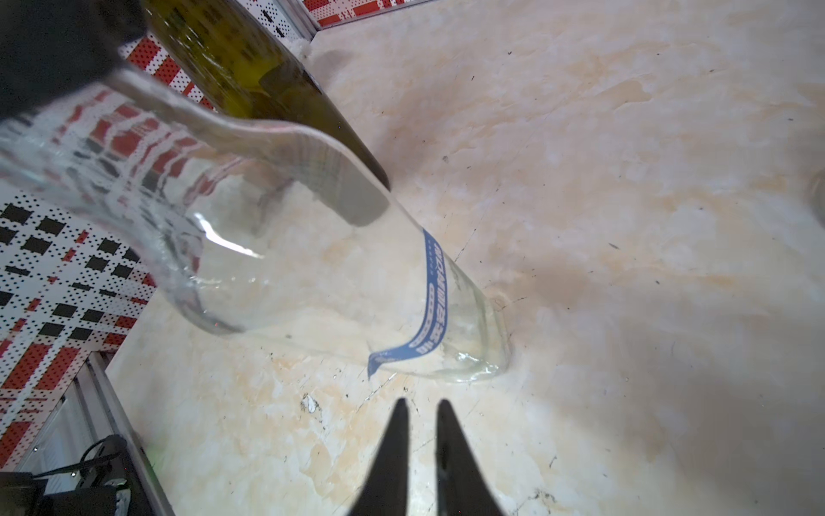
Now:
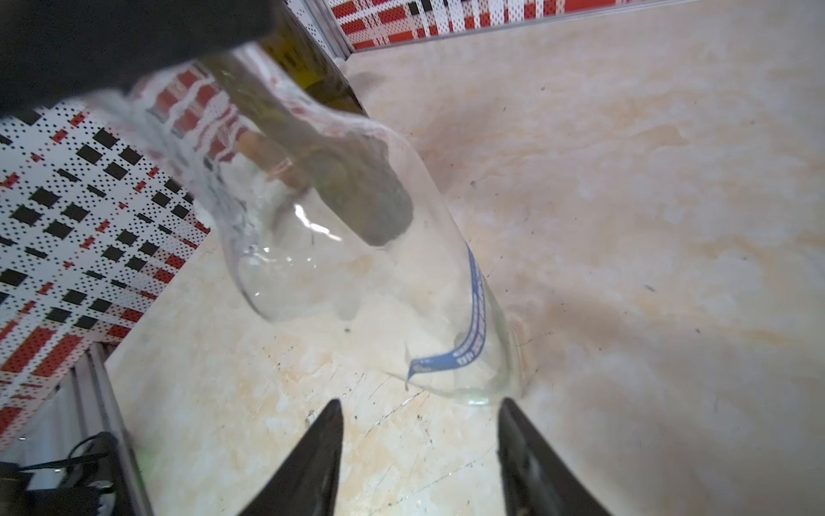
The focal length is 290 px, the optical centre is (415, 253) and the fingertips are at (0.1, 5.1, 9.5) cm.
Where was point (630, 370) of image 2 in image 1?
[596, 325]
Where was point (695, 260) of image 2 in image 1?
[656, 215]
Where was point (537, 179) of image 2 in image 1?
[507, 148]
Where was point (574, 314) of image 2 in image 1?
[544, 278]
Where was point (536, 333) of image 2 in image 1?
[510, 299]
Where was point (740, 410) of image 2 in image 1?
[694, 351]
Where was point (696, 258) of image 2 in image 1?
[656, 212]
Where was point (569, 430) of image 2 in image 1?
[541, 386]
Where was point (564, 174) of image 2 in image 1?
[532, 141]
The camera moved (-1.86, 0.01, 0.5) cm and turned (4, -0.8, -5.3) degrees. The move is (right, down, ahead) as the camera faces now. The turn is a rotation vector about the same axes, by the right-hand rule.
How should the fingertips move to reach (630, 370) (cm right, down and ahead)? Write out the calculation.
Same point in image 1: (596, 325)
Lens distortion: small
Corrected for the turn = (596, 325) rotated by (-4, 0.8, 5.3) degrees = (597, 365)
Disparity in x = 597 − 630 = -33 px
Pixels from centre = 597 − 415 = 182 px
Depth = (focal length × move right − pixels from centre × move ahead) ÷ disparity = (290 × (-1.86) − 182 × 0.5) ÷ (-33) = (-539.4 − 91) ÷ (-33) = -630.4 ÷ (-33) = 19.1 cm
Right of the camera ≈ 14.3 cm
Down from the camera ≈ 7.2 cm
From the fingertips = (right, down, depth) − fingertips = (14.3, 7.2, 19.1) − (0.1, 5.1, 9.5) = (14.2, 2.1, 9.6) cm
Would the fingertips close on that exact spot? no
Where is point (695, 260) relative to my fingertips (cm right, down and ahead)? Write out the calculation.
Same point in image 1: (656, 215)
Lens distortion: small
Corrected for the turn = (656, 215) rotated by (-4, 0.8, 5.3) degrees = (664, 258)
Disparity in x = 664 − 695 = -31 px
Pixels from centre = 664 − 415 = 249 px
Depth = (focal length × move right − pixels from centre × move ahead) ÷ disparity = (290 × (-1.86) − 249 × 0.5) ÷ (-31) = (-539.4 − 124.5) ÷ (-31) = -663.9 ÷ (-31) = 21.4 cm
Right of the camera = (x − centre x) × depth ÷ focal length = (695 − 415) × 21.4 ÷ 290 = 20.7 cm
Down from the camera = (y − centre y) × depth ÷ focal length = (260 − 253) × 21.4 ÷ 290 = 0.5 cm
From the fingertips = (right, down, depth) − fingertips = (20.7, 0.5, 21.4) − (0.1, 5.1, 9.5) = (20.6, -4.6, 11.9) cm
Would the fingertips close on that exact spot? no
